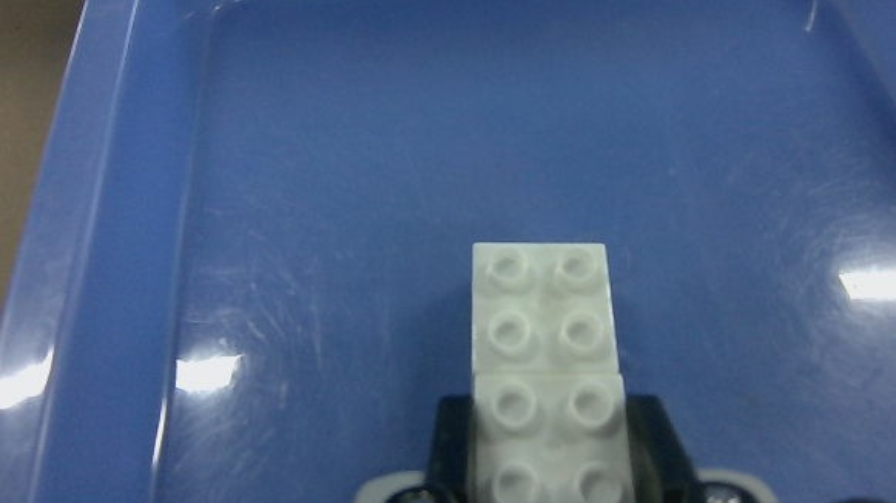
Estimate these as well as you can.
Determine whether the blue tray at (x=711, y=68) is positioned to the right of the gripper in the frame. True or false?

True.

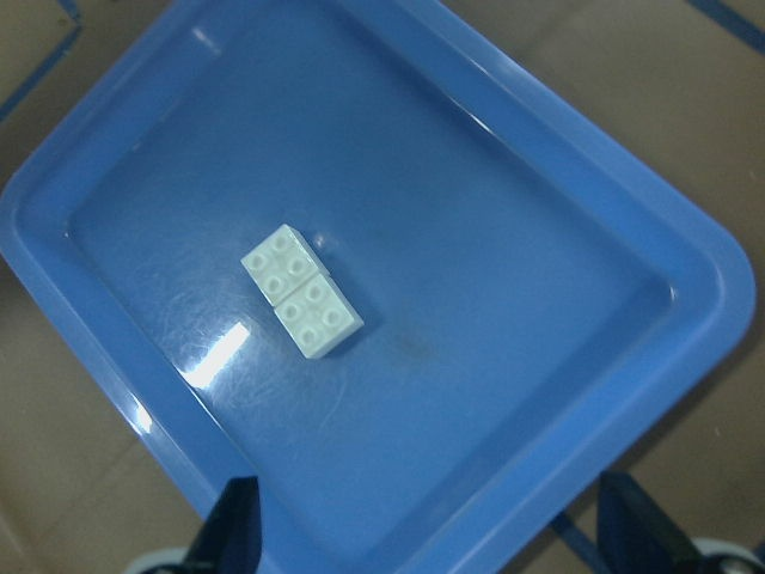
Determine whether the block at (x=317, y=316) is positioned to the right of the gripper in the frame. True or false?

False.

